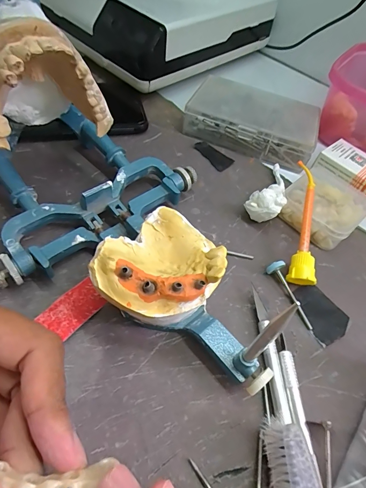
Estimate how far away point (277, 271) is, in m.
0.196
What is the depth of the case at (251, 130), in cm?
29.1
